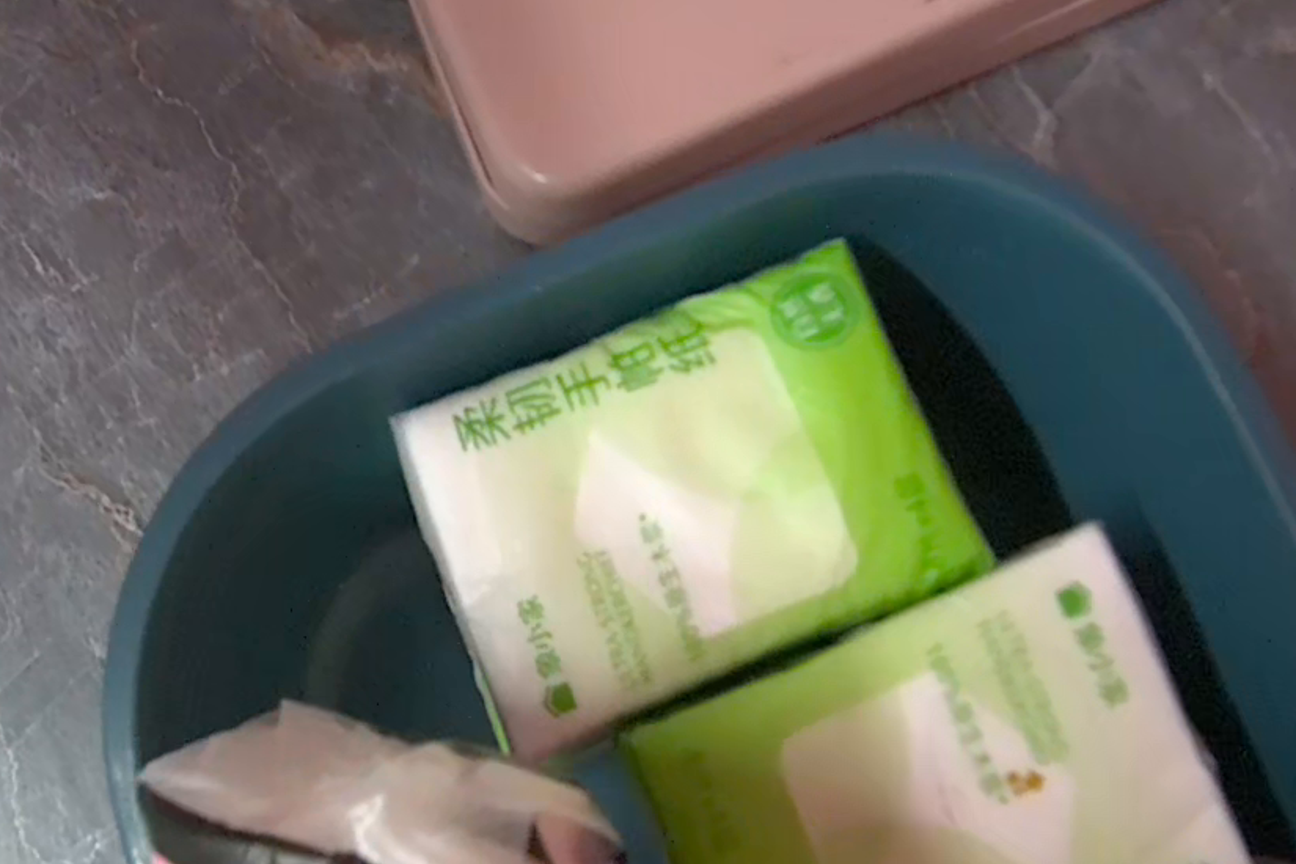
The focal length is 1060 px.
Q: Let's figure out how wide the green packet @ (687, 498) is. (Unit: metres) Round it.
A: 0.05 m
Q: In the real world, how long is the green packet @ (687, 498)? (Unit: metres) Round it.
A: 0.07 m
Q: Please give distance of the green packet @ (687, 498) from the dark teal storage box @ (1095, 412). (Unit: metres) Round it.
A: 0.07 m
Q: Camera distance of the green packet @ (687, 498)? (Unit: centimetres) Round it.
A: 15 cm
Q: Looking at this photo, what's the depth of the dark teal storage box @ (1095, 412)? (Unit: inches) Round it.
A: 7 in
